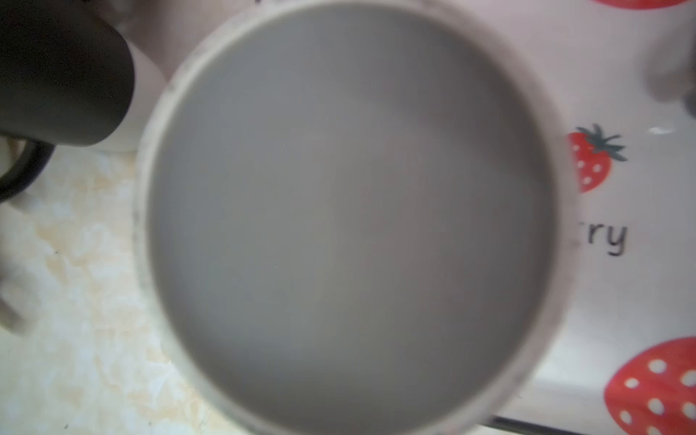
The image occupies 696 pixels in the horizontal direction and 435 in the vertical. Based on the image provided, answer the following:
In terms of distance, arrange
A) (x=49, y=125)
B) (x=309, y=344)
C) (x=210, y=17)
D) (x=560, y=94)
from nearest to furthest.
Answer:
(x=309, y=344) < (x=49, y=125) < (x=560, y=94) < (x=210, y=17)

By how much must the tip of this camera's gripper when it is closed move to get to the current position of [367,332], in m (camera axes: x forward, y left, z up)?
(-0.022, -0.010, 0.015)

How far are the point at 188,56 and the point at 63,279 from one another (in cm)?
18.8

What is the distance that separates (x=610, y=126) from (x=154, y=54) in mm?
302

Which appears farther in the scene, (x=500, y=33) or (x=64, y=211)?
(x=64, y=211)

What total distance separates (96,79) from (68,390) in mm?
220

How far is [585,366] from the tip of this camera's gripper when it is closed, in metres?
0.154

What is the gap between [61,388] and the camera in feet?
0.617

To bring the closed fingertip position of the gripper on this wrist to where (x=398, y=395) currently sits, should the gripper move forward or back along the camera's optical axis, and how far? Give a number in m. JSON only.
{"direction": "back", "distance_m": 0.030}

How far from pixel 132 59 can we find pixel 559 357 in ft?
0.991

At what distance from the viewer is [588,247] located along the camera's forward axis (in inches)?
5.51

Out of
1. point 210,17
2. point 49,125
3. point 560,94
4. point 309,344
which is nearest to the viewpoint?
point 309,344

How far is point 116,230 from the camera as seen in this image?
184 mm

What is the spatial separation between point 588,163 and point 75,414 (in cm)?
38.9

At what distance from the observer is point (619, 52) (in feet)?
0.458

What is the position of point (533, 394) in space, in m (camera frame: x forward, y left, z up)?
(0.144, -0.115, -0.104)

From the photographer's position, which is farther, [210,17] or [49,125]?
[210,17]

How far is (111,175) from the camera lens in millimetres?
185

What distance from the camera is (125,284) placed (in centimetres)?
18.2

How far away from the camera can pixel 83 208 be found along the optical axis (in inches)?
7.39

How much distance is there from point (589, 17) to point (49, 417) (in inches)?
17.81

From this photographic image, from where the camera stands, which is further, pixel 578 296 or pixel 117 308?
pixel 117 308

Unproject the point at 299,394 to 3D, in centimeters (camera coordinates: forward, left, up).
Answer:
(6.5, 1.0, -4.7)

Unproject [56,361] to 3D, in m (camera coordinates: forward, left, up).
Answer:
(0.189, 0.218, -0.113)

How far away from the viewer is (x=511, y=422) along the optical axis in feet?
0.438

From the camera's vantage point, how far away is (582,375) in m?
0.140

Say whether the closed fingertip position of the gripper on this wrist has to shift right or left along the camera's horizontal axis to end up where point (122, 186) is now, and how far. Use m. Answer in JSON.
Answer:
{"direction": "left", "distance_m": 0.161}
